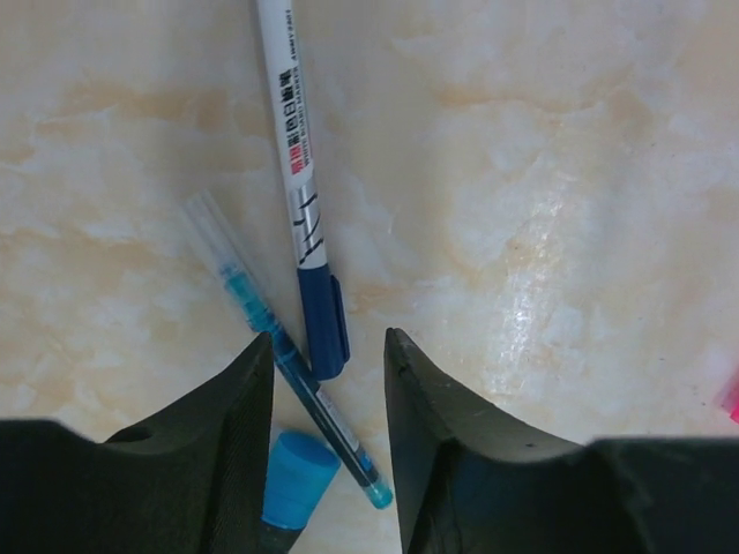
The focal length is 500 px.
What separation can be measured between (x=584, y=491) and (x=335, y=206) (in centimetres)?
13.8

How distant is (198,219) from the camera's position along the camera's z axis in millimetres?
165

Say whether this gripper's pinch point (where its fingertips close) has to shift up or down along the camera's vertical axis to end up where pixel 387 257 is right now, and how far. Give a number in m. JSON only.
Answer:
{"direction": "up", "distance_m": 0.026}

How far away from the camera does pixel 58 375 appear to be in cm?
17.8

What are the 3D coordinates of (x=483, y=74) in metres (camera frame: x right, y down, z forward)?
(0.036, -0.064, 0.160)

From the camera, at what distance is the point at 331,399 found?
0.191 metres

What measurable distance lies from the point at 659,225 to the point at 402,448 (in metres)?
0.130

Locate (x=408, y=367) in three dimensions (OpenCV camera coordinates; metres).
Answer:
(0.008, 0.020, 0.112)

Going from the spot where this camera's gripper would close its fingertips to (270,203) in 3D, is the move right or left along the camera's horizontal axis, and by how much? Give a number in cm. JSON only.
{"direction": "left", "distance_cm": 2.2}

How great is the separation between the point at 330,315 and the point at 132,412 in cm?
8.8

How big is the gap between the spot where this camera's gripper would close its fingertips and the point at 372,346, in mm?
39

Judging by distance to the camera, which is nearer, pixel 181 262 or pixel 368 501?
pixel 181 262

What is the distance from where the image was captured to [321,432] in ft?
0.630

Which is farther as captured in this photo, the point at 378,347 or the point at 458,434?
the point at 378,347

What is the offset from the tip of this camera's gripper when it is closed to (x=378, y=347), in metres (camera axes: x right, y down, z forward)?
(0.014, 0.007, 0.037)

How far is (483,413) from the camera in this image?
0.088 meters

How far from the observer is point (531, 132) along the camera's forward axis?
16.7cm

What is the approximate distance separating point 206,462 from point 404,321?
12.3 cm

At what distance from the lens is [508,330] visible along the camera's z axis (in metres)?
0.188

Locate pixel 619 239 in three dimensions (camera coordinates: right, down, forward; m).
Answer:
(0.087, -0.013, 0.181)

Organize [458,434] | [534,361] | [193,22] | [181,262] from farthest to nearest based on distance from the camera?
[534,361]
[181,262]
[193,22]
[458,434]

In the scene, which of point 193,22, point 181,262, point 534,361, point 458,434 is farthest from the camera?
point 534,361

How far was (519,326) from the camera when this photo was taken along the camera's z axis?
0.617ft

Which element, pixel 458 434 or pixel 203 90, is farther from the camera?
pixel 203 90

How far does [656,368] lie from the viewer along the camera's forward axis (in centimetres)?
19.9

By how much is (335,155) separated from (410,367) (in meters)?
0.082

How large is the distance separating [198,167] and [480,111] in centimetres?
9.4
